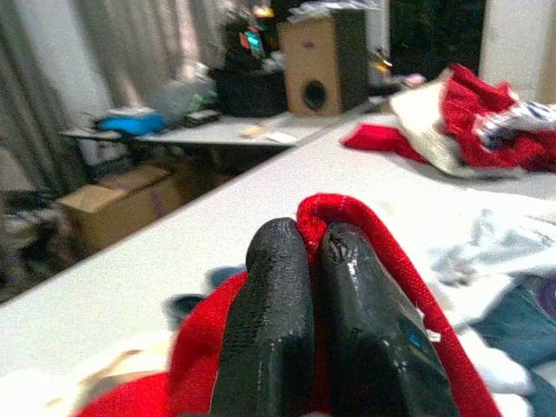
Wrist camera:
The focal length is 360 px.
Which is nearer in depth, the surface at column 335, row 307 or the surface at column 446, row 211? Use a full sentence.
Comparing how far the surface at column 335, row 307 and the surface at column 446, row 211 are from the camera, the nearer is the surface at column 335, row 307.

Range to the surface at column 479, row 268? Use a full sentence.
The surface at column 479, row 268 has a depth from the camera of 14.5 inches.

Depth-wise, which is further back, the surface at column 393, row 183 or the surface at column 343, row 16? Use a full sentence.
Checking the surface at column 393, row 183 against the surface at column 343, row 16, the farther from the camera turns out to be the surface at column 343, row 16.

